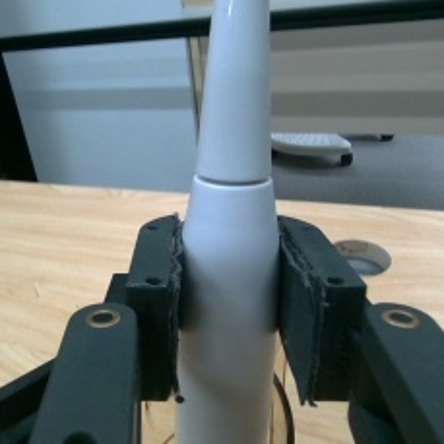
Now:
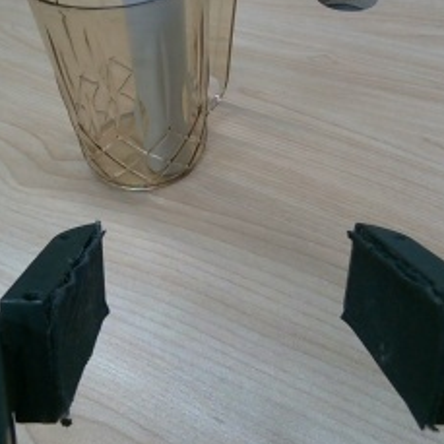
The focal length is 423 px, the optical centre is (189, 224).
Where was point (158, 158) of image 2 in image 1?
out of view
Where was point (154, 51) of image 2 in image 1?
out of view
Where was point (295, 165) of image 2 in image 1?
out of view
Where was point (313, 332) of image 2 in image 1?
out of view
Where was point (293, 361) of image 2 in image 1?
out of view
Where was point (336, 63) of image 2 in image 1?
hidden
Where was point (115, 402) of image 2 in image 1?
out of view
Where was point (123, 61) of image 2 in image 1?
out of view
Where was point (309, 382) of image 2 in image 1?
out of view
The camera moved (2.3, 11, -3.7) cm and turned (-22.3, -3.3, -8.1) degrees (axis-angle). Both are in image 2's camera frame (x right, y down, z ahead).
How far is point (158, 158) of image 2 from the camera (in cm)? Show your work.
In image 1: out of view, so can't triangulate
Estimated depth ≈ 21.4 cm
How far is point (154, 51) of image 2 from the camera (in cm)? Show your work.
In image 1: out of view, so can't triangulate
Estimated depth ≈ 16.8 cm
